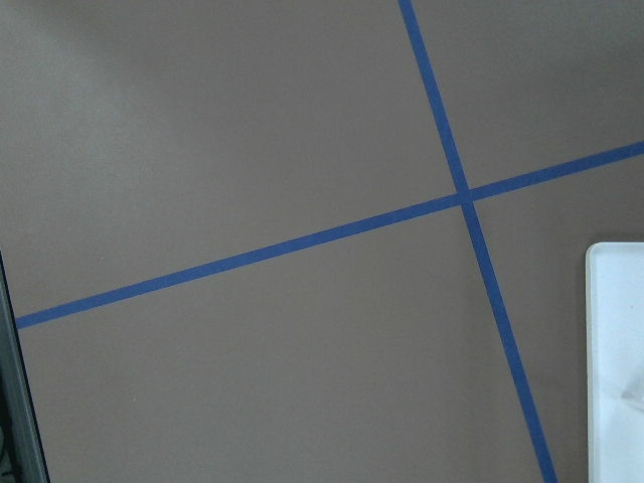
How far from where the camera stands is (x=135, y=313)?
0.399 m

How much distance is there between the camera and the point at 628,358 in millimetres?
354

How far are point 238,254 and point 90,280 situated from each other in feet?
0.438

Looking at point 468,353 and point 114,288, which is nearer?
point 468,353

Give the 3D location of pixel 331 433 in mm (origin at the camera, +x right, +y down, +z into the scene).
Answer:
(7, 152, 375)

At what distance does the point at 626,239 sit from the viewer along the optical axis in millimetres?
362

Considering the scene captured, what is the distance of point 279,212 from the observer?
15.42 inches

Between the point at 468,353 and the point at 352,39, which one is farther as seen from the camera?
the point at 352,39

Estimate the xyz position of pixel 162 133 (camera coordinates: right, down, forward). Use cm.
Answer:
(-13.9, -9.6, 40.7)

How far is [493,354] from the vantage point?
36.7cm

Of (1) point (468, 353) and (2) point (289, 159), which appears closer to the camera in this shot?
(1) point (468, 353)

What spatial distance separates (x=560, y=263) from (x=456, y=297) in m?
0.085

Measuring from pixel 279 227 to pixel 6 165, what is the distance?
0.257m

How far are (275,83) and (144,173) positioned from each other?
137 mm

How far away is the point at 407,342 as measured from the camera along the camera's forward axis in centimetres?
37.4

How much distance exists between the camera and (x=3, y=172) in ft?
1.378

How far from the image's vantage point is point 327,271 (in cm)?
38.4

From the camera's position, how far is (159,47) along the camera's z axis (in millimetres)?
413

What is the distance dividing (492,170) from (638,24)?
0.165 meters

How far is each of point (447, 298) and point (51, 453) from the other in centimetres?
35.8

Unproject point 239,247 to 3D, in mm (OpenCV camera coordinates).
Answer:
(-69, 2, 393)
